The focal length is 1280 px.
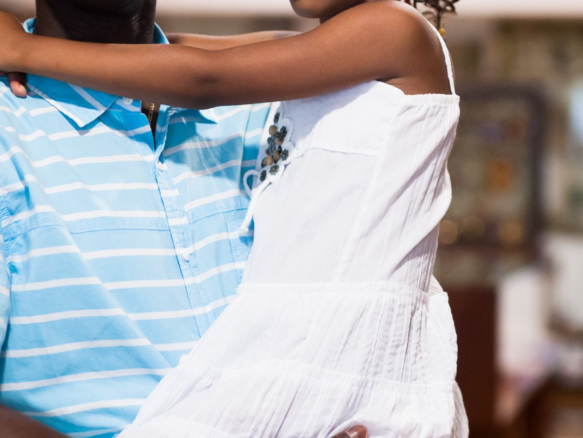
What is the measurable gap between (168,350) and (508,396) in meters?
3.51

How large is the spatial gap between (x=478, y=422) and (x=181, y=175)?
10.1 ft

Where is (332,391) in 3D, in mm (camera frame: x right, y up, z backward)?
(40, -165, -1231)

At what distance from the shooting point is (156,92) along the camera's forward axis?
126 centimetres

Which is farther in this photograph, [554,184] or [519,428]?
[554,184]

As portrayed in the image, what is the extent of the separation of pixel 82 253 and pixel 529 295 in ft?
24.7

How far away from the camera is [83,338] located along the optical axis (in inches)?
45.5

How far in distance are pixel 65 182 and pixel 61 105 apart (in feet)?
0.34

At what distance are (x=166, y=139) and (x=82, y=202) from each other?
17 centimetres

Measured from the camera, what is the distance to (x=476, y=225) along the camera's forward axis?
8.58 metres

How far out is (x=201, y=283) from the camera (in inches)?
49.1

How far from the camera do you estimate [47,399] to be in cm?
116

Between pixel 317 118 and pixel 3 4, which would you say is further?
pixel 3 4

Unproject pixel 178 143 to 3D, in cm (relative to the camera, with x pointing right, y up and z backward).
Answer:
(-12, 8, -134)

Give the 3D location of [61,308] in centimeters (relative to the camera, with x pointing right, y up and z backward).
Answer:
(-20, -8, -115)

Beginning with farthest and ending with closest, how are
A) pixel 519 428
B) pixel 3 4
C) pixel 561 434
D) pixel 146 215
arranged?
pixel 561 434 > pixel 3 4 > pixel 519 428 > pixel 146 215

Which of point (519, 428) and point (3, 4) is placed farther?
point (3, 4)

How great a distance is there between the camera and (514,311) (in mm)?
8299

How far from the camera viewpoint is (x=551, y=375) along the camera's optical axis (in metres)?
5.47

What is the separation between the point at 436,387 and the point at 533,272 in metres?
7.15

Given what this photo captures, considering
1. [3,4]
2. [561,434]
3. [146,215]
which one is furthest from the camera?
[561,434]

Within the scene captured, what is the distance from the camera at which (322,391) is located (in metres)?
1.23

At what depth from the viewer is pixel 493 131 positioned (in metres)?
8.58
